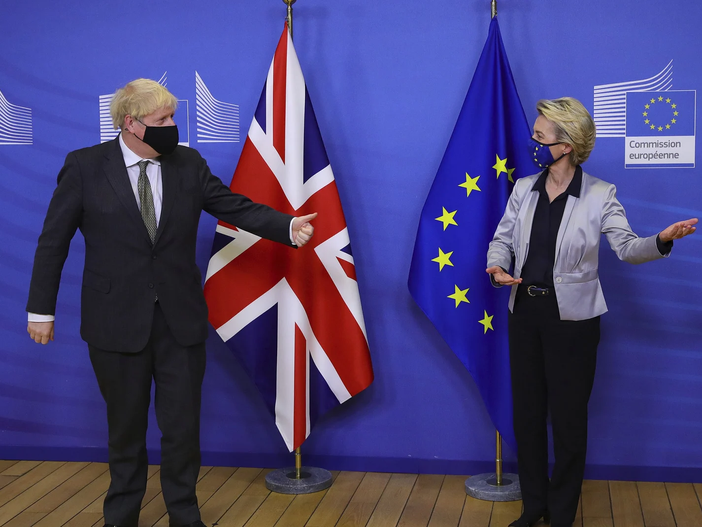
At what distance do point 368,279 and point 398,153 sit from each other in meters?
0.54

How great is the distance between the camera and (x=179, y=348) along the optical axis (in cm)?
262

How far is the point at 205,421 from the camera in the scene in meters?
3.46

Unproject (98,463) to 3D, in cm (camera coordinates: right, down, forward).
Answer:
(-114, 90, 350)

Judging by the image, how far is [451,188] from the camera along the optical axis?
3.00 meters

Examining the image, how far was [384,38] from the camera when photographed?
10.5 feet

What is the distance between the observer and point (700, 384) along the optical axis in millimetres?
3151

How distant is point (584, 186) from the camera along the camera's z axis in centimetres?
256

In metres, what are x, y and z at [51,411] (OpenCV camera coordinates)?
(-1.36, 0.68, 3.54)

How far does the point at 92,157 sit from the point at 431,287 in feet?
4.34

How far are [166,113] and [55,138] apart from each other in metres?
1.13

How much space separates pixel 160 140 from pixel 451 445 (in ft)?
5.75

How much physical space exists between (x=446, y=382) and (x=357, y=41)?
147cm

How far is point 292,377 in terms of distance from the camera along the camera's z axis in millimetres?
3062

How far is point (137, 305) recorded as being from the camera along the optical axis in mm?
2543

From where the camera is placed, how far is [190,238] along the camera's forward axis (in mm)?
2675

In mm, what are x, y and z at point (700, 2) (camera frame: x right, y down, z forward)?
(1352, -1008, 3032)

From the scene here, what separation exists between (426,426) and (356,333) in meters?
0.56
